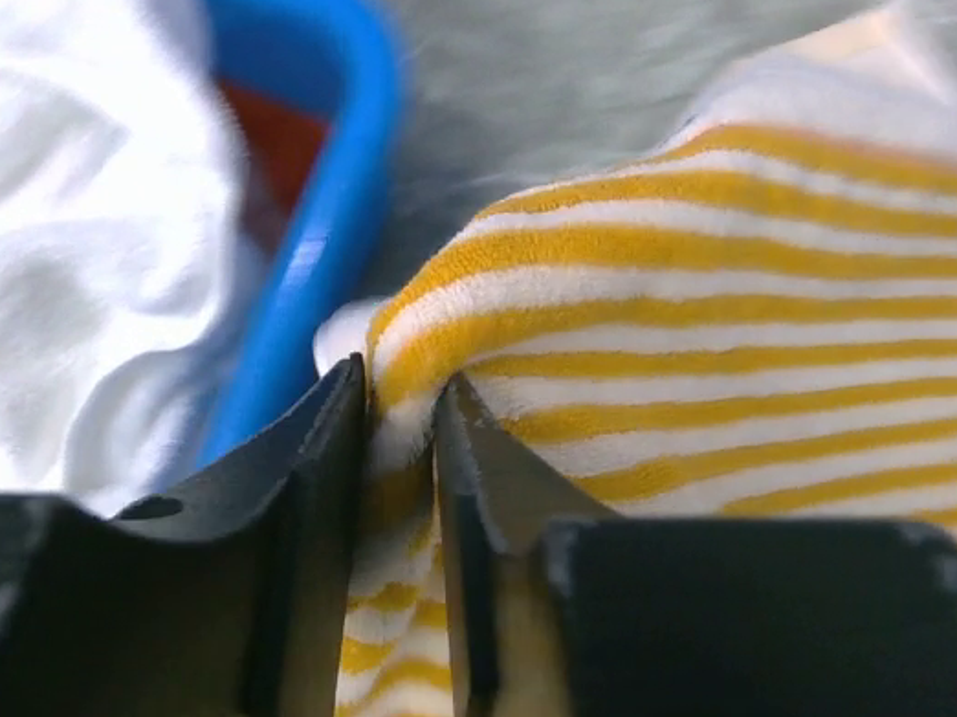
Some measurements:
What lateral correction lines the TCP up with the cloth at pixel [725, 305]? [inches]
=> 3.5 in right to line up with the cloth at pixel [725, 305].
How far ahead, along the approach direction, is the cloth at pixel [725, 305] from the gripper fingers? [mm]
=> Around 44 mm forward.
